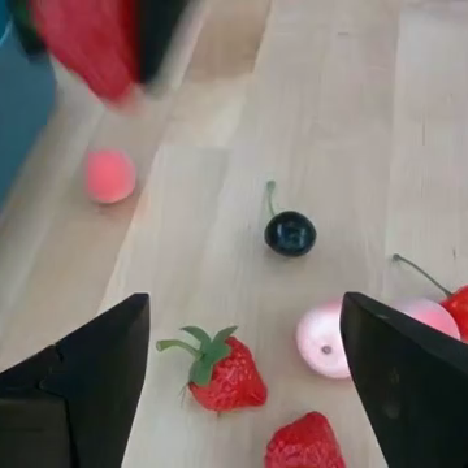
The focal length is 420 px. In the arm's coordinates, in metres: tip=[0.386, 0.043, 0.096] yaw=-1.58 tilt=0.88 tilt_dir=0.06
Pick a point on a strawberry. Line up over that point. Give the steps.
Strawberry: pixel (225, 384)
Spot straight below the gripper: (238, 375)
Error right in the image ≈ -0.005 m
Error up in the image ≈ -0.002 m
Image right, in the arm's axes = (cos(yaw), sin(yaw)) = (cos(-1.58), sin(-1.58)) = (-0.009, -1.000)
Image up, in the arm's axes = (-sin(yaw), cos(yaw)) = (1.000, -0.009)
Move = error right · image right + error up · image up = -0.005 · (-0.009, -1.000) + (-0.002) · (1.000, -0.009) = (-0.002, 0.005) m
Goal = tip + move = (0.386, 0.043) + (-0.002, 0.005) = (0.384, 0.048) m
Length of the move = √((-0.002)² + 0.005²) = 0.005 m
Lined up before moving (within 0.02 m)? 0.005 < 0.02, so yes
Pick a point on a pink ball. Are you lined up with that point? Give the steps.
Pink ball: pixel (109, 168)
Spot straight below the gripper: (238, 375)
Error right in the image ≈ -0.067 m
Error up in the image ≈ 0.117 m
Image right, in the arm's axes = (cos(yaw), sin(yaw)) = (cos(-1.58), sin(-1.58)) = (-0.009, -1.000)
Image up, in the arm's axes = (-sin(yaw), cos(yaw)) = (1.000, -0.009)
Move = error right · image right + error up · image up = -0.067 · (-0.009, -1.000) + 0.117 · (1.000, -0.009) = (0.118, 0.066) m
Goal = tip + move = (0.386, 0.043) + (0.118, 0.066) = (0.504, 0.109) m
Length of the move = √(0.118² + 0.066²) = 0.135 m
Lined up (within 0.02 m)? 0.135 ≥ 0.02, so no
